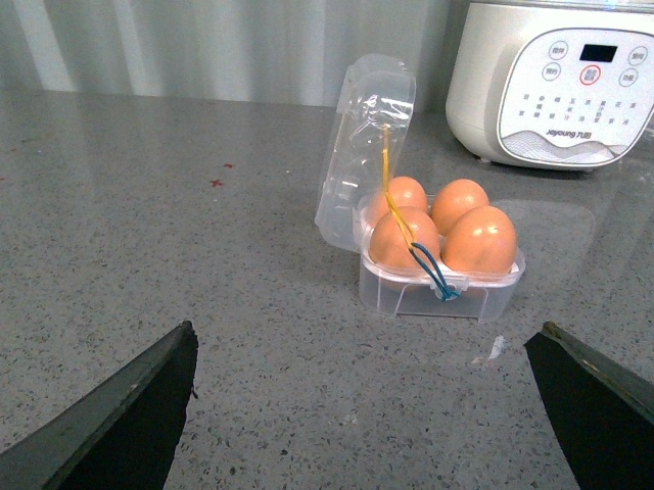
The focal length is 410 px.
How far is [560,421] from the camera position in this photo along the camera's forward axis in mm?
90

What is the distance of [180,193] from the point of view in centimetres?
38.6

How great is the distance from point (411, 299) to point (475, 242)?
50 mm

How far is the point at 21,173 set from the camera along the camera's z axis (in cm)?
40.9

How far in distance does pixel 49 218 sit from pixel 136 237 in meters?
0.084

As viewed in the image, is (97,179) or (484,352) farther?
(97,179)

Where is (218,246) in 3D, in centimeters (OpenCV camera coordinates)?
(-8.2, -0.4, 31.0)

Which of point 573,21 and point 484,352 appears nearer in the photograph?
point 484,352

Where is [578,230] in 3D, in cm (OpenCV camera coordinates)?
(22.8, -1.9, 36.6)

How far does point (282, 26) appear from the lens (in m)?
0.640

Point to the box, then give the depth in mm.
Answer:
[429, 297], 242 mm

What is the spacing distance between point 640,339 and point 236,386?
240 millimetres

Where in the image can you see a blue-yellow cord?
(425, 261)

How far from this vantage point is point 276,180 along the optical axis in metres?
0.423

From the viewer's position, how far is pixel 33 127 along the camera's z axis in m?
0.535

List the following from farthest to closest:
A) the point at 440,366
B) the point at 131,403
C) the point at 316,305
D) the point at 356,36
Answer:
the point at 356,36 → the point at 316,305 → the point at 440,366 → the point at 131,403

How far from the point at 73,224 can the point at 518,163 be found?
0.451 m

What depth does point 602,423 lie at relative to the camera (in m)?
0.078

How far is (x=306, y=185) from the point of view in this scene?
0.413 metres
